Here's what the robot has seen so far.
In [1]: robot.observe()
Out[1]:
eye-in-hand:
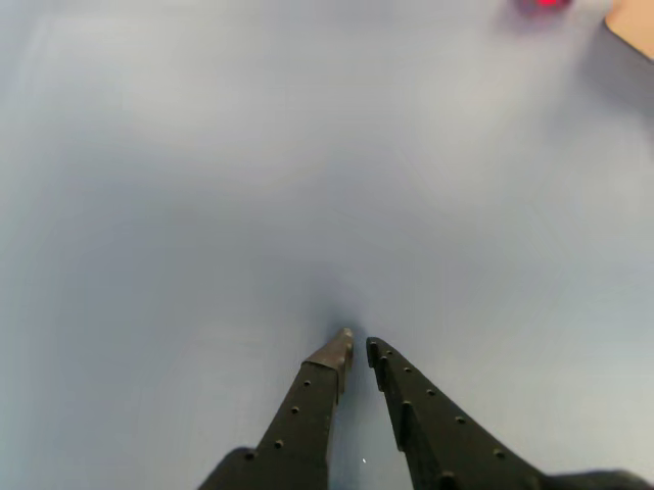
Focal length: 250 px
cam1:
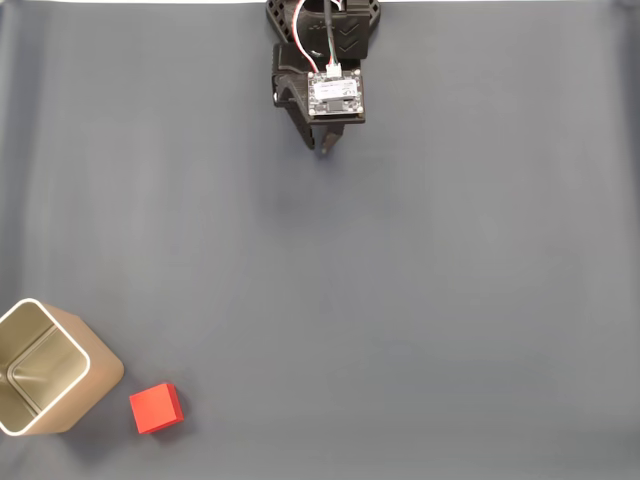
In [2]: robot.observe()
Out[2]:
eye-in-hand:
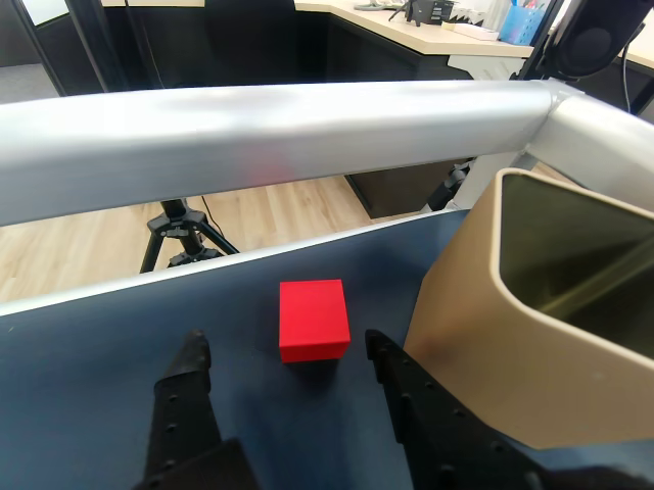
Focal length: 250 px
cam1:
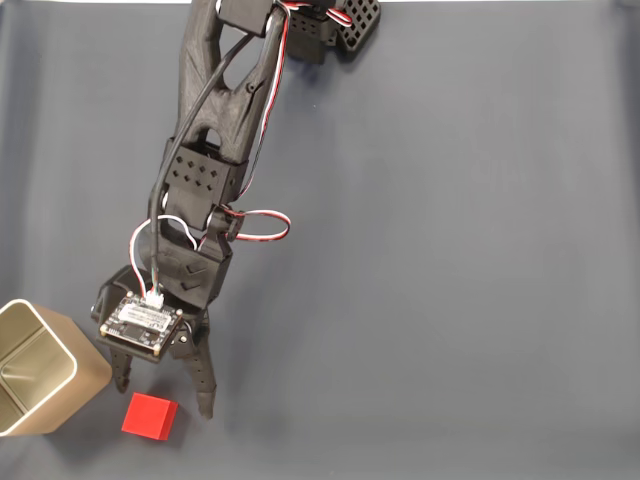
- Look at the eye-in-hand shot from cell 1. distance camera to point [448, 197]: 13.4 centimetres
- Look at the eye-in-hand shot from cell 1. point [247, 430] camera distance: 12.4 centimetres
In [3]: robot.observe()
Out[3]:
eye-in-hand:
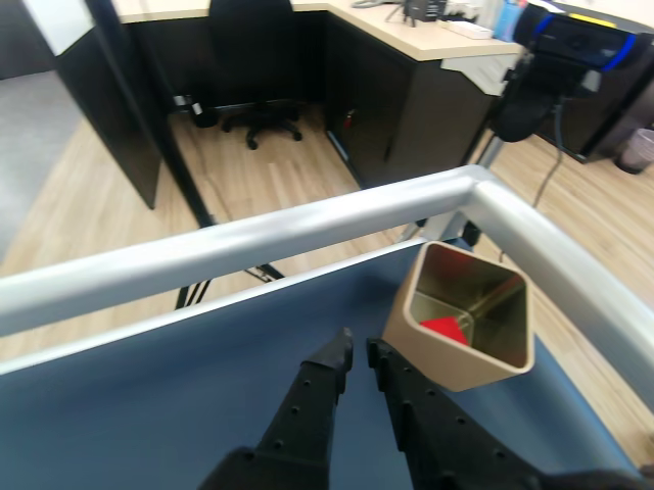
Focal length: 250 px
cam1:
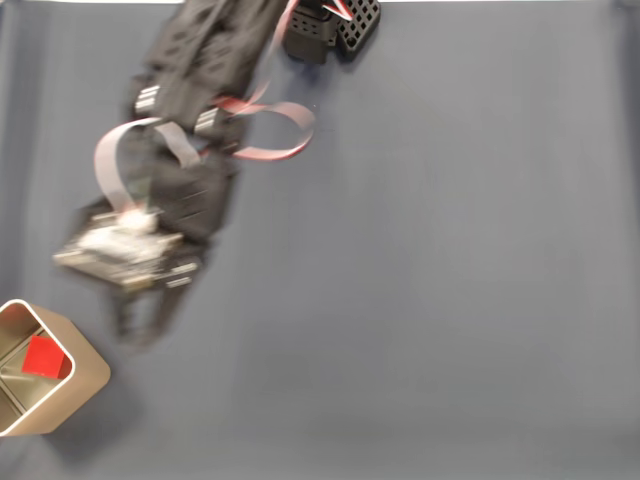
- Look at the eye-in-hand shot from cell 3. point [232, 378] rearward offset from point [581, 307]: 4.1 centimetres
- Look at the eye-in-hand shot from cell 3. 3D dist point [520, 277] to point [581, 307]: 3.7 centimetres
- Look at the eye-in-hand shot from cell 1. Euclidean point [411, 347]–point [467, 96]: 14.1 centimetres
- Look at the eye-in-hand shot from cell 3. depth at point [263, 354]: 21.4 centimetres
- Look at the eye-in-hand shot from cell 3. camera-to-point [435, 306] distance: 23.4 centimetres
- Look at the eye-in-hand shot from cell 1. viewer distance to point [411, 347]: 12.7 centimetres
